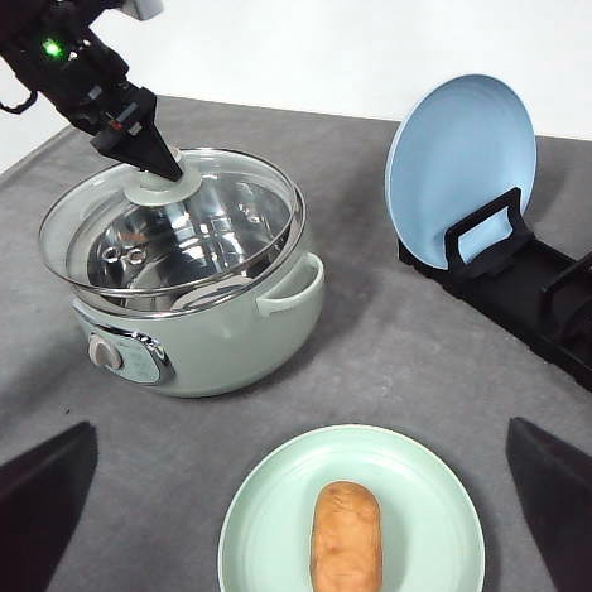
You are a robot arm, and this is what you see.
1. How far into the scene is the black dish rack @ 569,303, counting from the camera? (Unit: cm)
I'd say 57 centimeters.
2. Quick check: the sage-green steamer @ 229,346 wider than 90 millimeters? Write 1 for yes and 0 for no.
1
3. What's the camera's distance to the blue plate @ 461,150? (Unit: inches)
About 24 inches from the camera.
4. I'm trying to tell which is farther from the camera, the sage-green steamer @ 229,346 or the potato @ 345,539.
It would be the sage-green steamer.
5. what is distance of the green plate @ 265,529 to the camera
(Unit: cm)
It's 47 centimeters away.
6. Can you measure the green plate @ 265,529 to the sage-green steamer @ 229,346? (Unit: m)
They're about 0.16 meters apart.
